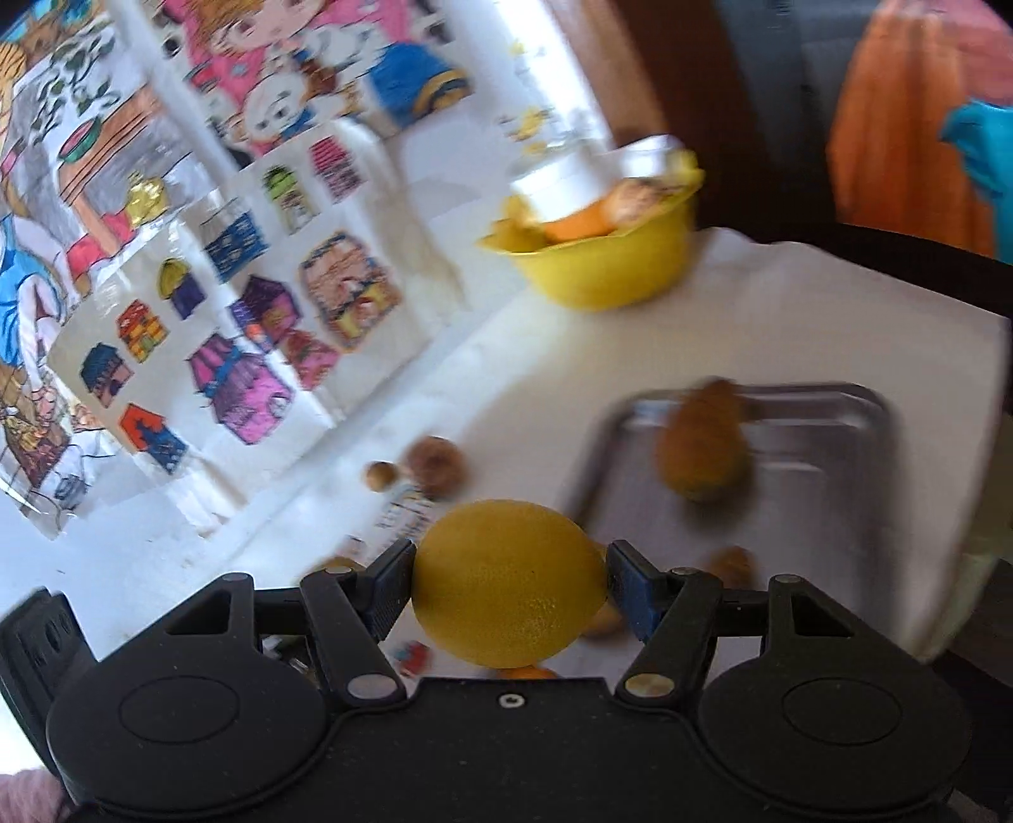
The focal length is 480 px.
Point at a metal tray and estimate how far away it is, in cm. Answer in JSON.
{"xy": [810, 509], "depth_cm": 21.5}
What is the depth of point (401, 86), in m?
0.359
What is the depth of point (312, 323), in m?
0.402
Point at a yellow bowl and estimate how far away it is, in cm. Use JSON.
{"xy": [627, 267], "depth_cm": 36.7}
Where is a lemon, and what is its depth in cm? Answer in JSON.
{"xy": [508, 581], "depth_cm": 11.6}
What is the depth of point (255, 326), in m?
0.370
